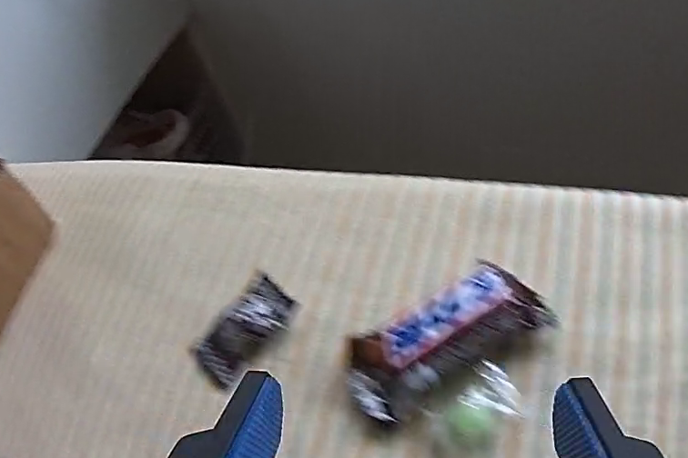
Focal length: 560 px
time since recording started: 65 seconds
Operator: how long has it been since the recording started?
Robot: 65 seconds
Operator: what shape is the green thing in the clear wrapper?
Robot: it looks roundish, like a little ball.
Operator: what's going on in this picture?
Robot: a blurry view of a few wrapped sweets lying on a striped cloth surface, with two blue and black gripper tips at the bottom edge.
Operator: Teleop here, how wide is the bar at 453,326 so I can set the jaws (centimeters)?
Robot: 3.0
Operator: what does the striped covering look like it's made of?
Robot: fabric, it seems
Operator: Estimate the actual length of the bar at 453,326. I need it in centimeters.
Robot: 7.9
